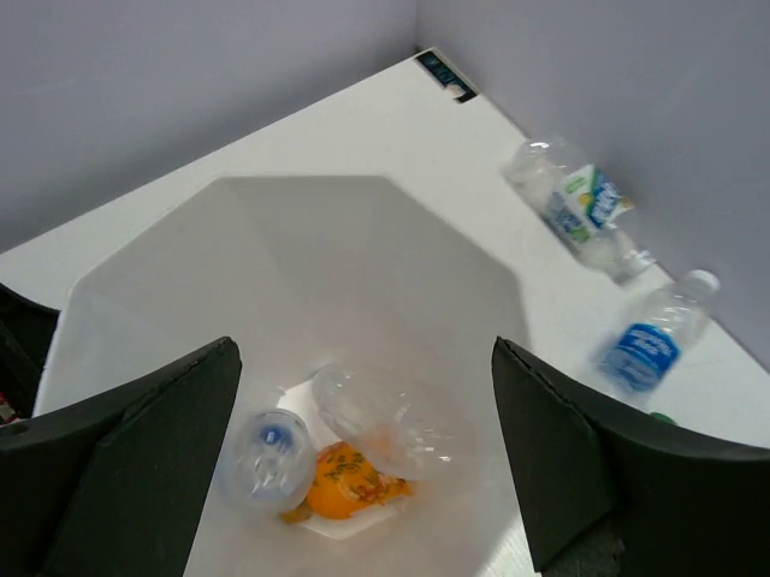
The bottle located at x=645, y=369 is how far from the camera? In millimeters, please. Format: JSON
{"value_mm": 449}
